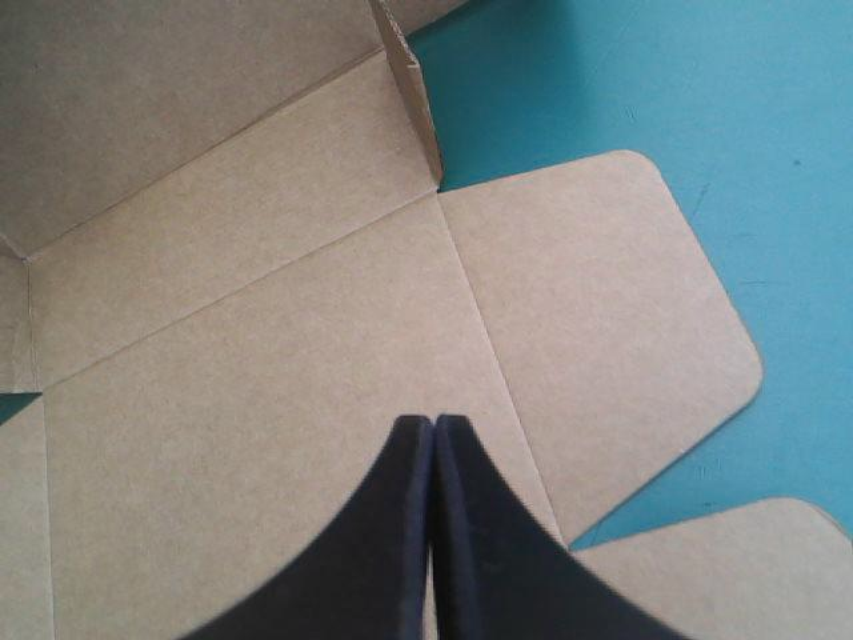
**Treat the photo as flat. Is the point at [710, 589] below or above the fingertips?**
Below.

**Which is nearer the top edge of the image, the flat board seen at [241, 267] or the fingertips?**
The flat board seen at [241, 267].

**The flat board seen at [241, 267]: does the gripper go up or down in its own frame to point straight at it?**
Down.

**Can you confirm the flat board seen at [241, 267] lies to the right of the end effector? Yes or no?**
No.

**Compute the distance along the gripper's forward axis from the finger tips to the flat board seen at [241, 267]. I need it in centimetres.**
25.1 centimetres.

